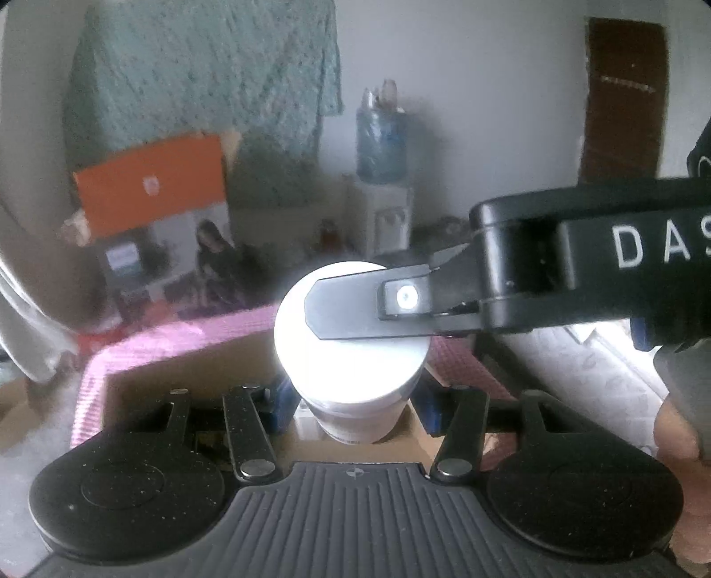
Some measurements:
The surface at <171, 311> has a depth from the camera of 0.91 meters.
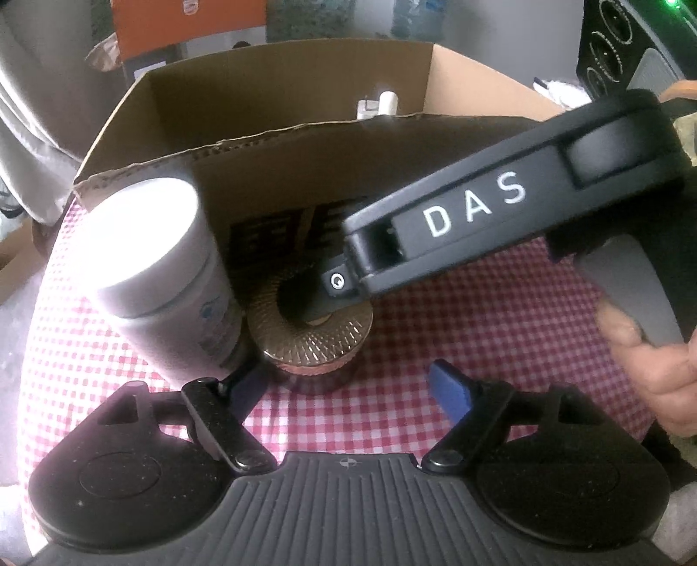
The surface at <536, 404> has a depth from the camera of 0.08 meters.
